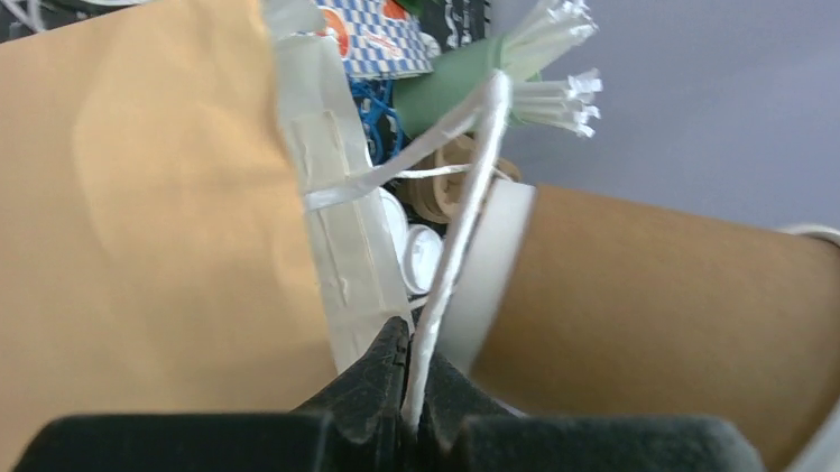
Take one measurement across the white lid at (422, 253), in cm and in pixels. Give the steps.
True size ~ 8.6 cm
Endpoints: (415, 293), (427, 226)
Size in pixels = sqrt((427 - 415)**2 + (293 - 226)**2) = 68 px
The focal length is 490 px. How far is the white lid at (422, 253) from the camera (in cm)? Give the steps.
Depth = focal length * true size / size in pixels = 490 * 8.6 / 68 = 62.0 cm
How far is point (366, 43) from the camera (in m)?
0.48
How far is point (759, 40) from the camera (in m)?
0.62
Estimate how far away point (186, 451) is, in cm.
3.2
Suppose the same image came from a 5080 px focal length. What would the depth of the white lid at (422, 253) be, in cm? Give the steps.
Depth = focal length * true size / size in pixels = 5080 * 8.6 / 68 = 642.5 cm
